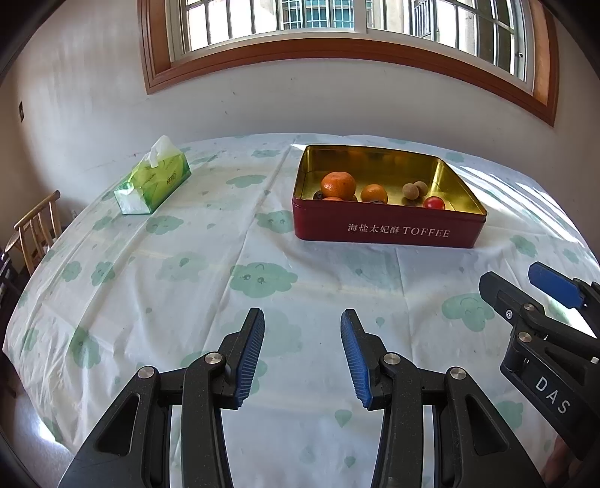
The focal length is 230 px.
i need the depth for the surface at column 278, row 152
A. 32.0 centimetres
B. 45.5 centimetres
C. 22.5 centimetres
B
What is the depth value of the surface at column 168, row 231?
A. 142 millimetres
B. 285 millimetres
B
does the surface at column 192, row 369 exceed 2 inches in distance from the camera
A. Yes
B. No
A
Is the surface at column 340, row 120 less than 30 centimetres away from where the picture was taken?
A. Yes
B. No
B
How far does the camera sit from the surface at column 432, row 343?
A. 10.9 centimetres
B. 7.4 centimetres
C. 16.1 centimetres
C
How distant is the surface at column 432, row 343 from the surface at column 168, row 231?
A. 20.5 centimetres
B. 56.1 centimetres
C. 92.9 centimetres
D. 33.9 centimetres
D
